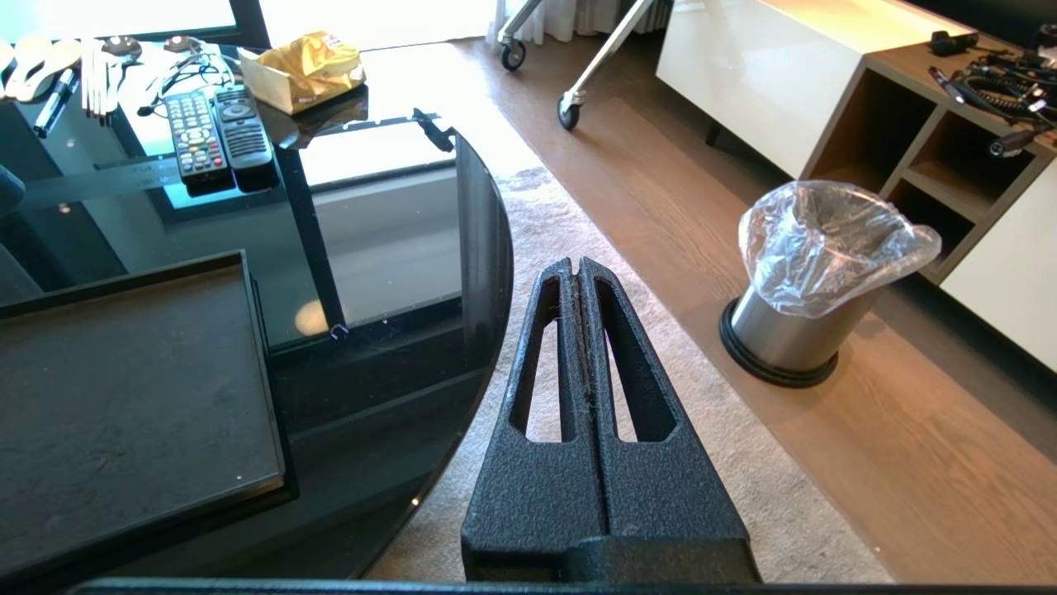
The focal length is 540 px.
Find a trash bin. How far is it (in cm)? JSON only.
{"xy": [849, 257], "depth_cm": 79.6}
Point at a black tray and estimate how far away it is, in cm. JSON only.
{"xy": [144, 459], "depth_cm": 37.4}
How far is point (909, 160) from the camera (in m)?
1.051
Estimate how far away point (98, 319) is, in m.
0.452
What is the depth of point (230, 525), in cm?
35.2
